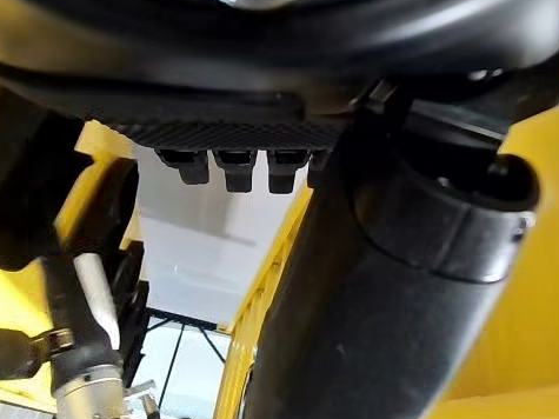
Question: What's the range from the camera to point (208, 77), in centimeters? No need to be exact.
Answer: Looks like 6 centimeters.

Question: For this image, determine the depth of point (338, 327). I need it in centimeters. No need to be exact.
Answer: Around 7 centimeters.

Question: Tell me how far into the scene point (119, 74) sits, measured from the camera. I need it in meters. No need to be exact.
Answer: Depth: 0.06 meters.

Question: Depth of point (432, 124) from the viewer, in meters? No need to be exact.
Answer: 0.07 meters or so.

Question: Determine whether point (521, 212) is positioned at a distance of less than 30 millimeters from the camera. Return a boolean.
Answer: False

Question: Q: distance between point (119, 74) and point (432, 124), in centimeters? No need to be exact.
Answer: That's roughly 6 centimeters.

